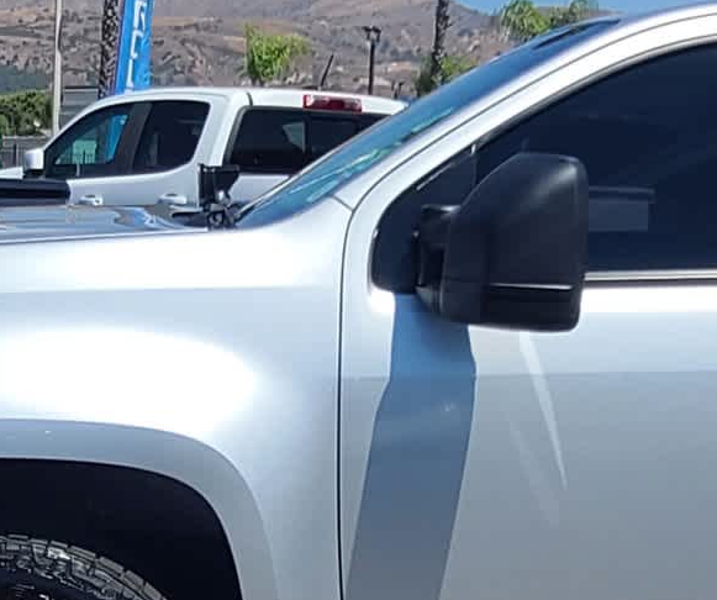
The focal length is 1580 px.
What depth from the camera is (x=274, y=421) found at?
115 inches

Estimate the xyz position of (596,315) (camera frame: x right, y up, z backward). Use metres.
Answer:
(0.45, -0.03, -2.99)

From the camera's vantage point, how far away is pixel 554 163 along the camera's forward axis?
9.27 ft

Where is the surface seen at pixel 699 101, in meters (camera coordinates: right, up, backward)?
(0.68, 0.39, -3.19)

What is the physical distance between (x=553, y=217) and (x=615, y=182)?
41cm

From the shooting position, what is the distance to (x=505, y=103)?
3168 millimetres

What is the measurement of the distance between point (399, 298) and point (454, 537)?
1.51 ft

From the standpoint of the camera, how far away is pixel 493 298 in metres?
2.83

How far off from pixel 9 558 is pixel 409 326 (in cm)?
86

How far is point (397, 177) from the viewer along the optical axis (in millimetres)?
3108

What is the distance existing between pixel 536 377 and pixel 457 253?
0.29m

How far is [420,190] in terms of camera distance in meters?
3.10

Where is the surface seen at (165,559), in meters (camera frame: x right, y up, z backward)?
(-0.39, -0.53, -3.18)

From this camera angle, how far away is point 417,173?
310cm

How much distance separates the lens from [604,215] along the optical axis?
312 cm

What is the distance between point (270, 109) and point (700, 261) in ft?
27.9

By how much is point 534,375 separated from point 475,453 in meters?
0.18

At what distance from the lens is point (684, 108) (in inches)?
125
